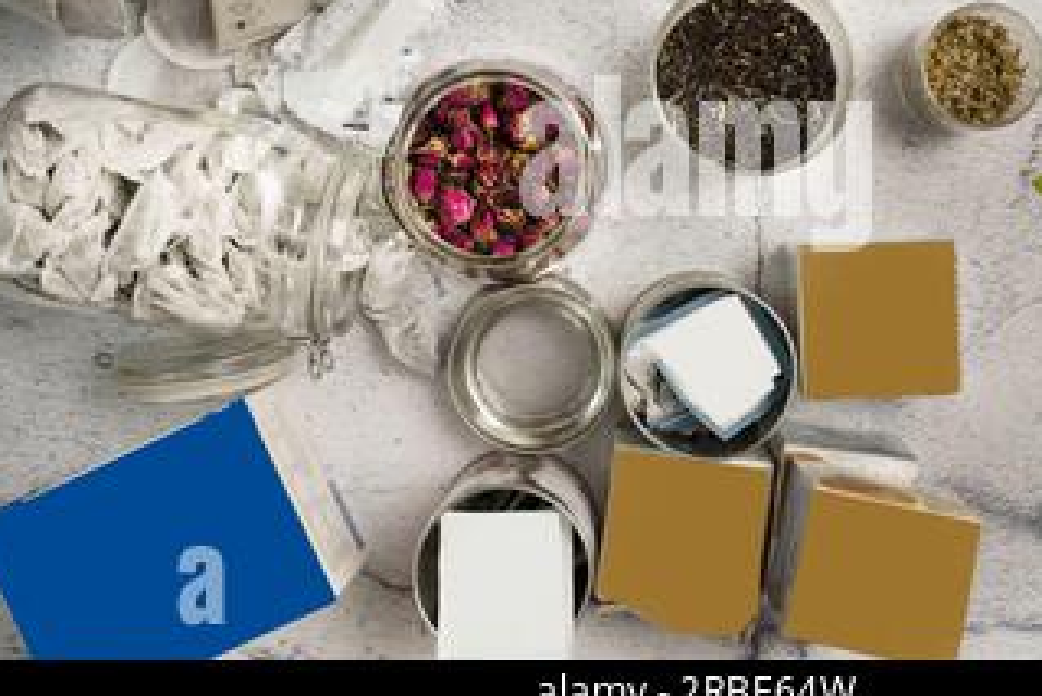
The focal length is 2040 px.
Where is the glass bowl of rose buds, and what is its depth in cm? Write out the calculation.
Pixel: (494, 168)
Edge pixels: (416, 93), (576, 243)
Apparent span = √((576 - 416)² + (243 - 93)²) = 219 px
Actual span ≈ 8.0 cm
Distance = focal length · actual span / apparent span = 2040 · 8.0 / 219 = 74.5 cm
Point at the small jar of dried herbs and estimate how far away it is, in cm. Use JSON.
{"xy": [752, 70], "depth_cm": 75.3}
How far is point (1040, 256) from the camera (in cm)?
78.9
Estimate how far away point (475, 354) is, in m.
0.768
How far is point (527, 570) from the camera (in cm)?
72.1
